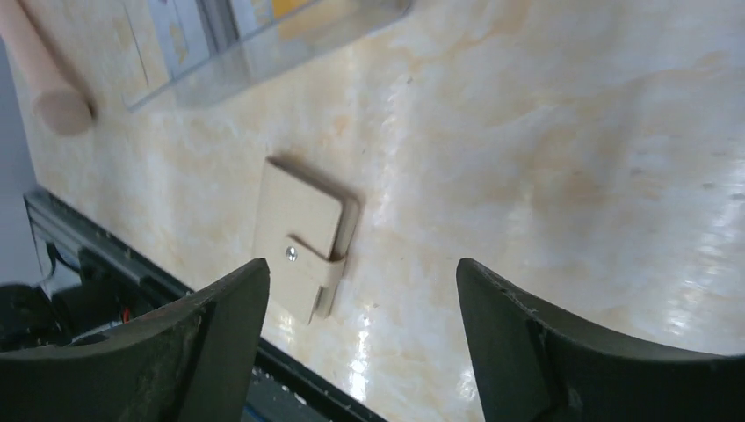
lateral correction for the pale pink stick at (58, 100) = left
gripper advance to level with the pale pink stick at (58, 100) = 262mm
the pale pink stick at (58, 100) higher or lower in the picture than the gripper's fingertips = higher
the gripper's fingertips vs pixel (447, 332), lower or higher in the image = higher
